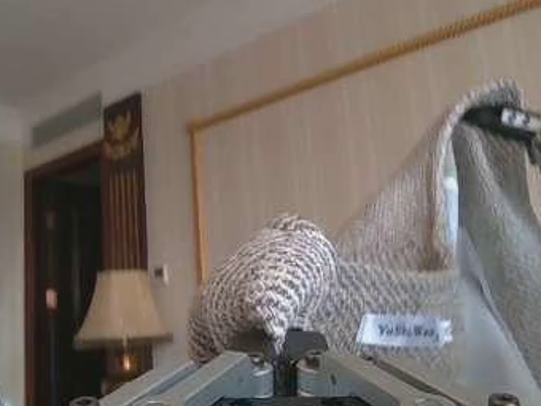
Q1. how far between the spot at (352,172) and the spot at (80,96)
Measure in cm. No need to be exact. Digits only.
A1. 192

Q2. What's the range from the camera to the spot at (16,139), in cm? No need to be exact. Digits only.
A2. 394

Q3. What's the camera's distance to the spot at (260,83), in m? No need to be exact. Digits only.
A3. 2.71

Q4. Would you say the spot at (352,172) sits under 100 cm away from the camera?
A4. no

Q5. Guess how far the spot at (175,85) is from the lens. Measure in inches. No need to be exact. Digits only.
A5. 120

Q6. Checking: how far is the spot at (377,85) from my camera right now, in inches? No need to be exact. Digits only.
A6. 92

